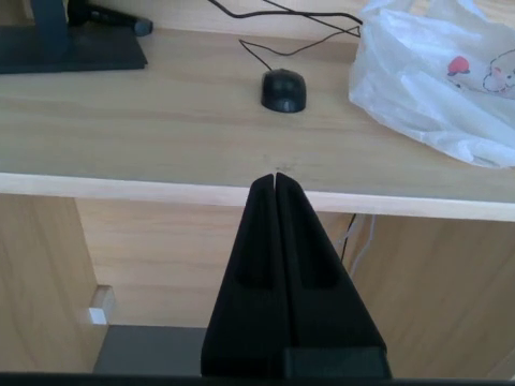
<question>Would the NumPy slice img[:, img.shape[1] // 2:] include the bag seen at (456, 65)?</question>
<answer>Yes.</answer>
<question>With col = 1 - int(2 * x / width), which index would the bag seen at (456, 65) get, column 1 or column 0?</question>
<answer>Column 0.</answer>
